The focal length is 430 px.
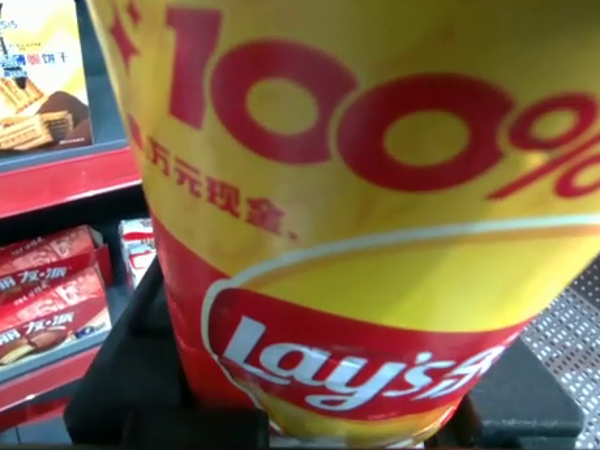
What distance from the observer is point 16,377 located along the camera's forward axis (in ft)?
1.984

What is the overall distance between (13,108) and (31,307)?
35.6 centimetres

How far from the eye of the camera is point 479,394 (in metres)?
0.079

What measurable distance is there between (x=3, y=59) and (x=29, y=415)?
2.735 feet

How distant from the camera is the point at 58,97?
0.328 meters

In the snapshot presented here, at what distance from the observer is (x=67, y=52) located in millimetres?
307

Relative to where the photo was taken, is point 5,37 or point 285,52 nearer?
point 285,52

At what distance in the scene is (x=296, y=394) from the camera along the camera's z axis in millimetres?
67

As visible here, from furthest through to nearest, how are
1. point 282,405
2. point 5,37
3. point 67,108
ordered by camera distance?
point 67,108
point 5,37
point 282,405

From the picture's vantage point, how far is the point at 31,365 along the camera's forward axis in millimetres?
615

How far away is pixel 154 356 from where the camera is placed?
0.077m

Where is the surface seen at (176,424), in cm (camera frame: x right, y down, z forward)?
(-2.0, 3.2, 6.8)

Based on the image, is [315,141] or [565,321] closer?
[315,141]

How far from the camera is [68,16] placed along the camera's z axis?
0.952ft

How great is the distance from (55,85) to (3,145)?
0.071 meters

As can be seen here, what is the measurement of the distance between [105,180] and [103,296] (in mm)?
287

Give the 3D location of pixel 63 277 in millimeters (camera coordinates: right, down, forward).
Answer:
(-351, 78, 611)

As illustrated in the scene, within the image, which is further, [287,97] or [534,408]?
[534,408]

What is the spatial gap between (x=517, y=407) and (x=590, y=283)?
662mm

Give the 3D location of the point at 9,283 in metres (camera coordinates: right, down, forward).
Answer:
(-0.421, 0.086, 0.591)

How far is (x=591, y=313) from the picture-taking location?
628 mm

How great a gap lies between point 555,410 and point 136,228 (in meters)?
0.654

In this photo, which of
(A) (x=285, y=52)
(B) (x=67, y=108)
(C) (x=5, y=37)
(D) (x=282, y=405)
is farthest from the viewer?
(B) (x=67, y=108)
